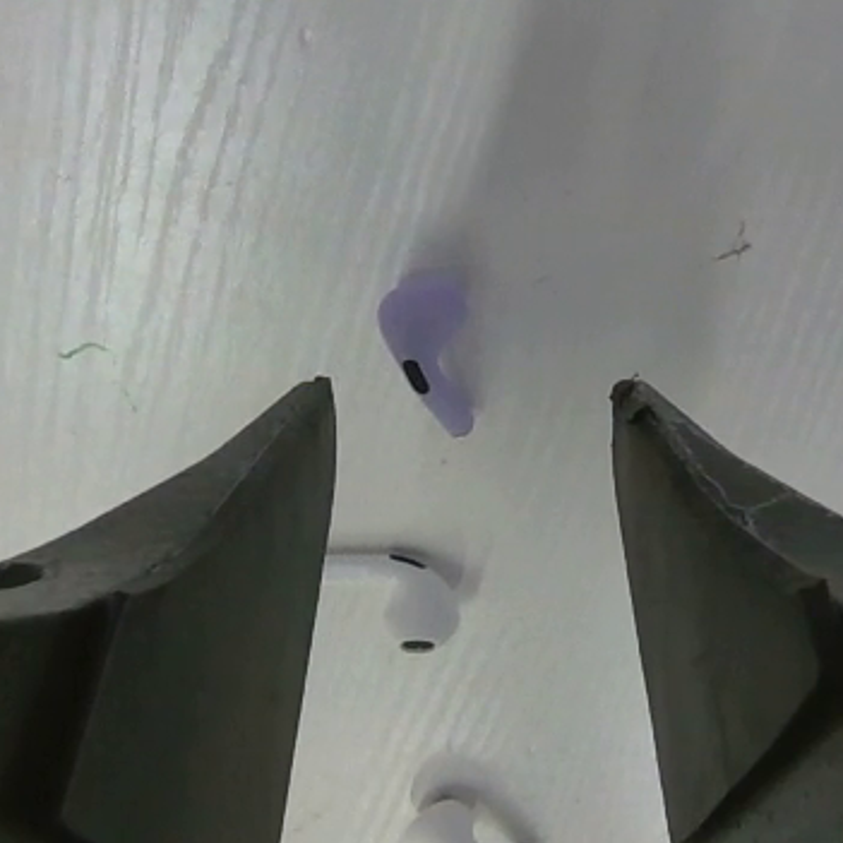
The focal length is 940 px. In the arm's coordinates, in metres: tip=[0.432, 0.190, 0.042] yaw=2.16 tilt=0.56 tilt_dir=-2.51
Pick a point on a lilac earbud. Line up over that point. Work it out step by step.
Lilac earbud: pixel (423, 313)
Going straight down, the gripper lands at: (478, 332)
Gap right in the image ~ -0.009 m
Gap up in the image ~ 0.004 m
Image right, in the arm's axes = (cos(yaw), sin(yaw)) = (cos(2.16), sin(2.16)) = (-0.556, 0.831)
Image up, in the arm's axes = (-sin(yaw), cos(yaw)) = (-0.831, -0.556)
Move = gap right * image right + gap up * image up = -0.009 * (-0.556, 0.831) + 0.004 * (-0.831, -0.556) = (0.002, -0.010) m
Target = tip + move = (0.432, 0.190) + (0.002, -0.010) = (0.434, 0.180) m
Distance to move = sqrt(0.002**2 + (-0.010)**2) = 0.010 m
Lined up before the move (within 0.02 m)? 0.010 < 0.02, so yes
